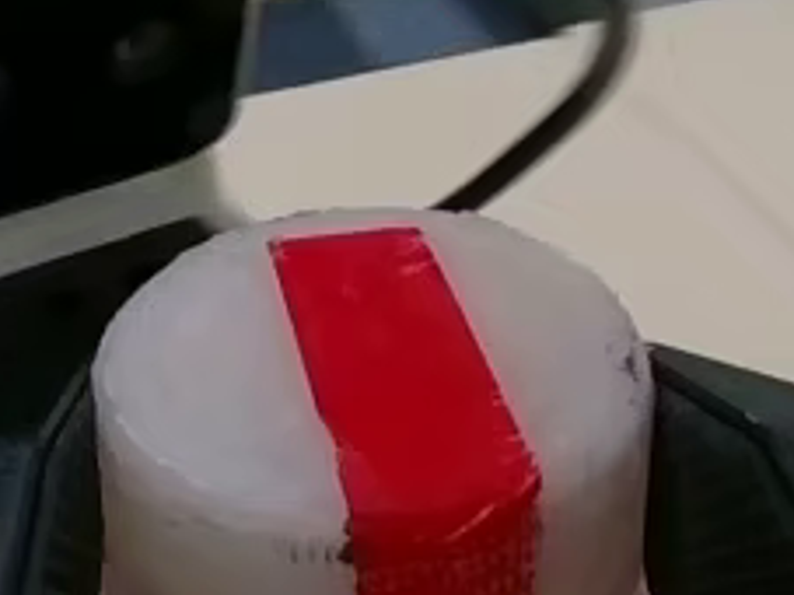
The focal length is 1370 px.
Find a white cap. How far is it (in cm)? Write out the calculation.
Position in the image: (376, 484)
Edges: (106, 497), (641, 497)
Size in pixels = 641 − 106 = 535 px
Actual size ≈ 3.4 cm
Depth = focal length × actual size ÷ size in pixels = 1370 × 3.4 ÷ 535 = 8.7 cm
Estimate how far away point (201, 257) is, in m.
0.107
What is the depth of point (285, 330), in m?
0.093
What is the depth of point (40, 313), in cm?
16.2
